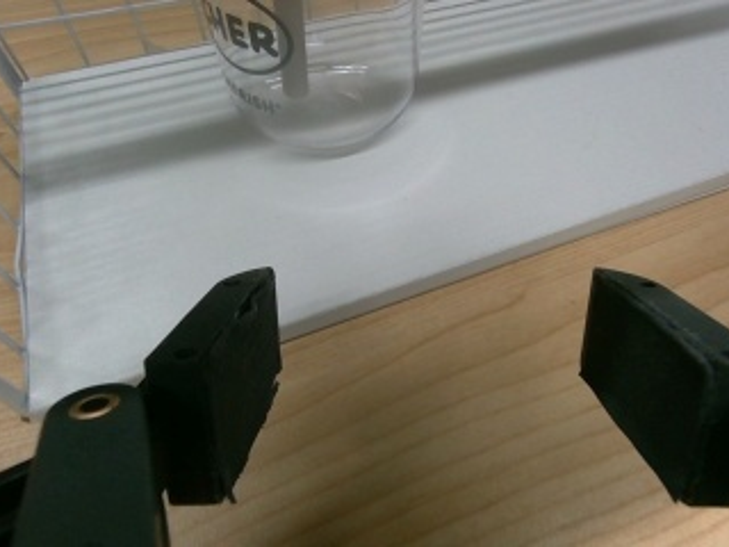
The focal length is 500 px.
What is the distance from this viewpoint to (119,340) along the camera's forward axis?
0.479ft

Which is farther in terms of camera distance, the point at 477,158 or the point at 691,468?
the point at 477,158

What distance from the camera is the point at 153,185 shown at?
178 millimetres

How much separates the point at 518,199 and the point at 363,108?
63mm

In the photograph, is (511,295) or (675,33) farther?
(675,33)

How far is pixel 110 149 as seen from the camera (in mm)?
188

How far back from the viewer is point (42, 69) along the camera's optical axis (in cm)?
23.9

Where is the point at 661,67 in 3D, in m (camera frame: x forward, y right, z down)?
(0.216, 0.134, -0.093)

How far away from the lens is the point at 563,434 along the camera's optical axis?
0.474ft

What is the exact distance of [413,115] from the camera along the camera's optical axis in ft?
0.649

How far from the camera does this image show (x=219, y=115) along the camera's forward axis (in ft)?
0.650

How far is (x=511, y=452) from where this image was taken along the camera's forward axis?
0.142 metres

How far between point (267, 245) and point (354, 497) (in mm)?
81

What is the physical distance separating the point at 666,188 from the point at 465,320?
0.091 m

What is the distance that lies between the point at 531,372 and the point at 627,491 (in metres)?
0.041

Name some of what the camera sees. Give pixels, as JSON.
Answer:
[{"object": "glass", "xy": [310, 69]}]

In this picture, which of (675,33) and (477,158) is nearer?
(477,158)

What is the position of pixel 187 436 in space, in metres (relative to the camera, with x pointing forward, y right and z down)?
(0.071, -0.025, 0.023)
